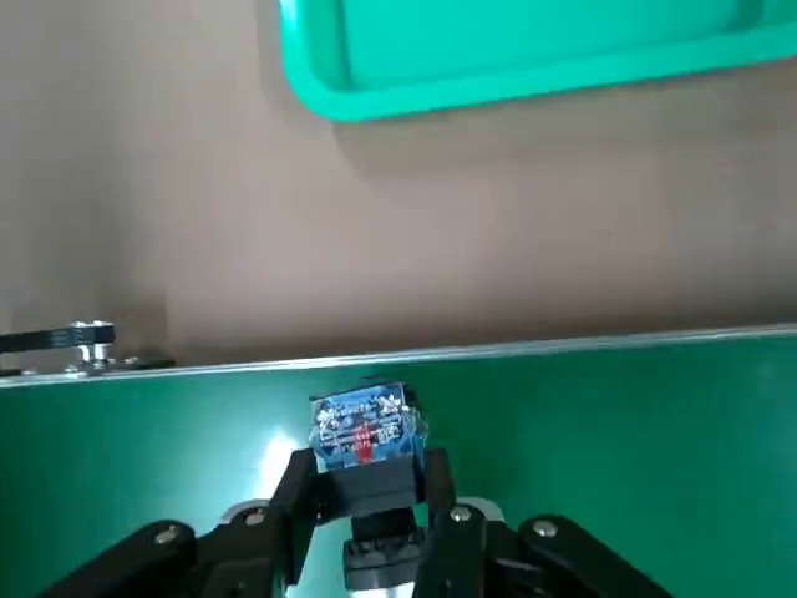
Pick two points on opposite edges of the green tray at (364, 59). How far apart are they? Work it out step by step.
Real span ≈ 22.4 cm
Opposite edges: (284, 60), (767, 60)
Span in pixels = 767 - 284 = 483 px
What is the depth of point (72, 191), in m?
0.306
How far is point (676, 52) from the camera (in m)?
0.212
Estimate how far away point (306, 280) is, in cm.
28.0
